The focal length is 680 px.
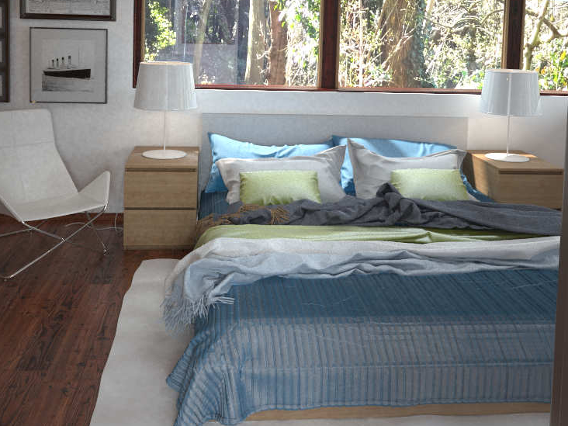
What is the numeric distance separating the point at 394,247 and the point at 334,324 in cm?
67

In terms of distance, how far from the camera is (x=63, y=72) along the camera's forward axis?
14.4ft

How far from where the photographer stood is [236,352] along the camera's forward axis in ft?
8.16

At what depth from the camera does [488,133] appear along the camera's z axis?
4.86 meters

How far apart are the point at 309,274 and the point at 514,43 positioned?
2830 mm

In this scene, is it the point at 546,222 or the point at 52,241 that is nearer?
the point at 546,222

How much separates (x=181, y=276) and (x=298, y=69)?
2281 millimetres

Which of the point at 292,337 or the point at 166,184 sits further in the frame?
the point at 166,184

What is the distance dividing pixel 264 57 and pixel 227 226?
1715mm

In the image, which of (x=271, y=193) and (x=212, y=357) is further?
(x=271, y=193)

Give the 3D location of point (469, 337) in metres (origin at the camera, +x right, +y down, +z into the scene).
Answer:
(0.67, 0.44, 2.63)

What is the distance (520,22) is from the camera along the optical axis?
15.7 feet

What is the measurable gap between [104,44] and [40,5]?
49cm

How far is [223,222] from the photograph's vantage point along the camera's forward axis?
3.65 meters

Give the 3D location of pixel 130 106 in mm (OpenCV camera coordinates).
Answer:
(-1039, -707, 4532)

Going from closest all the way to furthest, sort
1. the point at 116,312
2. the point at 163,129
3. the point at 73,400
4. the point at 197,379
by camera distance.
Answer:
the point at 197,379 < the point at 73,400 < the point at 116,312 < the point at 163,129

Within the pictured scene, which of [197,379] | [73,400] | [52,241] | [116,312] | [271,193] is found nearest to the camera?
[197,379]

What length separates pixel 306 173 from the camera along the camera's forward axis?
407cm

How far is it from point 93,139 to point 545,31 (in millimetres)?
3329

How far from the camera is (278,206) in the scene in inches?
148

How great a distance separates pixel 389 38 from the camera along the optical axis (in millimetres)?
4732

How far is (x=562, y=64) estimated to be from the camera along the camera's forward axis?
492 centimetres

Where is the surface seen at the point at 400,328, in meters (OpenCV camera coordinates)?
(0.42, 0.41, 2.62)
